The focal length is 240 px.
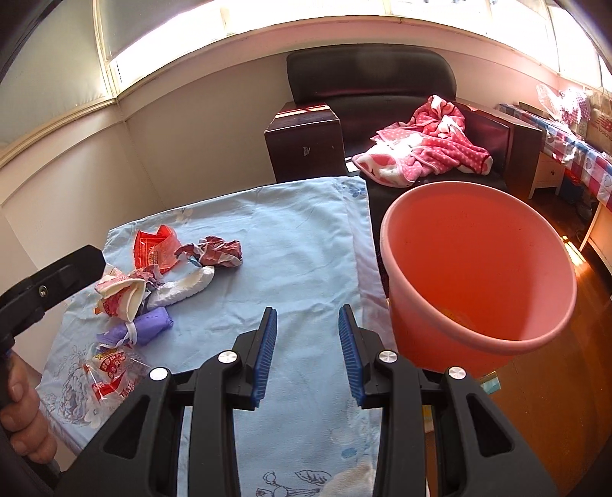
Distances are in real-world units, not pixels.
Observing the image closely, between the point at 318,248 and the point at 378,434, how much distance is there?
0.660 feet

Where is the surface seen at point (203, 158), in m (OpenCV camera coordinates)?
(-0.600, -0.550, 1.206)

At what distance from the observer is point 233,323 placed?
0.21m

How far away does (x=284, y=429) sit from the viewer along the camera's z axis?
0.437 ft

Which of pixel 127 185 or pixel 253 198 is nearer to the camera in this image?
pixel 253 198

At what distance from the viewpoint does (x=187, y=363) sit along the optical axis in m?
0.18

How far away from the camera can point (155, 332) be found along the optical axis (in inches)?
8.02

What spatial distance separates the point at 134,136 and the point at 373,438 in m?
1.65

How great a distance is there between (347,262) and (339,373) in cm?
10.8

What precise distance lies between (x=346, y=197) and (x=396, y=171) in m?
0.32

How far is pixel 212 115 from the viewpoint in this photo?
1036mm

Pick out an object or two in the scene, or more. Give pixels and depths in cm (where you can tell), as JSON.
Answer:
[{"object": "pink-and-cream wrapper", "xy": [120, 296], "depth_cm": 19.8}, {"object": "pale blue cloth", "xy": [290, 275], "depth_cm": 24.8}, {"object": "clear red-printed packet", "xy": [113, 373]}, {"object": "white wad", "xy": [183, 288], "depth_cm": 24.6}, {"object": "crumpled dark red foil", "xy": [220, 252], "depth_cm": 25.9}, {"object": "red plastic bag", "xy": [154, 249], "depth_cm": 32.0}]

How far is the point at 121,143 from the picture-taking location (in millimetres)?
954

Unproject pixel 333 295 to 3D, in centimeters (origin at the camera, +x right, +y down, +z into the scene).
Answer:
(2.5, 4.0, 21.6)

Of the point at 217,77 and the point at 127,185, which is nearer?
the point at 217,77

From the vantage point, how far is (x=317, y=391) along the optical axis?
0.496ft

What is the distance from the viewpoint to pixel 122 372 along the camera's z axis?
0.485ft
